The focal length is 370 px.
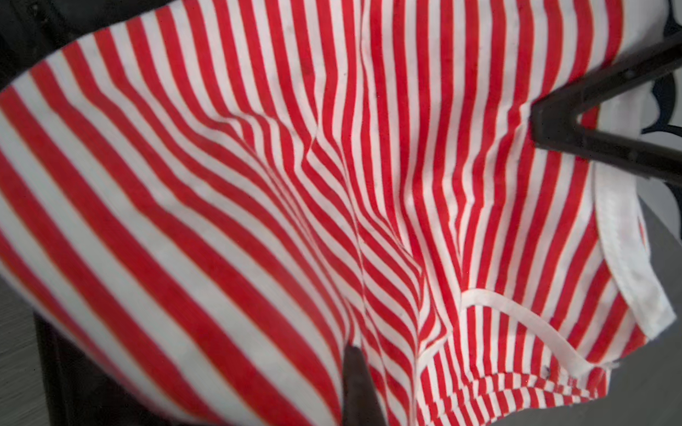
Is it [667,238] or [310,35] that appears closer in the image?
[310,35]

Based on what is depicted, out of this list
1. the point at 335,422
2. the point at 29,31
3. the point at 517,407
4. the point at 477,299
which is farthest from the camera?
the point at 29,31

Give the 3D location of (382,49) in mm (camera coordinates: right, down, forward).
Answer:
(18, -67, 154)

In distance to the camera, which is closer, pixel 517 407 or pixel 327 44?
pixel 327 44

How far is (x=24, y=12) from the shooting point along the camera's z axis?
0.875 ft

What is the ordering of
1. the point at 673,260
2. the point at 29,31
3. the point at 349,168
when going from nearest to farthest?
the point at 349,168, the point at 29,31, the point at 673,260

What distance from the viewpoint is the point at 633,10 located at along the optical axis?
0.125 m

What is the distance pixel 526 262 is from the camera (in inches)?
6.91

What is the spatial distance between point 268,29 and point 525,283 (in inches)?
6.06

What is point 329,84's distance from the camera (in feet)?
0.495

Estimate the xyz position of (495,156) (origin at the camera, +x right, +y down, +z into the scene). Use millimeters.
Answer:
(67, -24, 162)

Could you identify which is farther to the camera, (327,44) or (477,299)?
(477,299)

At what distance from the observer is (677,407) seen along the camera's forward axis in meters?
0.448

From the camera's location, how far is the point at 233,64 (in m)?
0.128

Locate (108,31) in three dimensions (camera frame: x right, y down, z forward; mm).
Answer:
(-73, -53, 106)

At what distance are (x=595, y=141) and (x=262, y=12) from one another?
127 millimetres

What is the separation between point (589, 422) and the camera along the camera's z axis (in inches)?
16.47

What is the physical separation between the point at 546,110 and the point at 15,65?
1.308ft

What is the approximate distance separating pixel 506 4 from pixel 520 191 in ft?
0.237

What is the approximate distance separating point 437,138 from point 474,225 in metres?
0.043

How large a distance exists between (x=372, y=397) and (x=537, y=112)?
117 millimetres

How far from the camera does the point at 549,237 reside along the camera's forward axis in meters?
0.166

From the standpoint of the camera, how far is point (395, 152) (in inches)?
6.75
